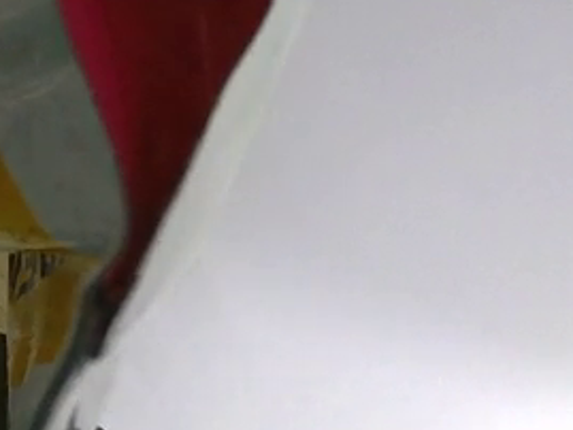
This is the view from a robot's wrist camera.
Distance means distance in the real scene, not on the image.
<question>Find the distance between point x=292, y=122 and point x=384, y=139. Tell me briefly.</question>
<answer>Best guess: 0.081 meters.</answer>
<question>Please tell me the depth of point x=533, y=199 as seen from the camera. Tell me briefly.</question>
<answer>Its depth is about 0.850 meters.</answer>
<question>How far into the scene is point x=314, y=358, counting from the camera? Tell me briefly.</question>
<answer>I'd estimate 0.859 meters.</answer>
<question>What's the range from the camera to point x=292, y=122? Tell me briefly.</question>
<answer>Its depth is about 0.861 meters.</answer>
<question>What distance is point x=384, y=139 from the camera at? Tell me briefly.</question>
<answer>0.856 meters or so.</answer>
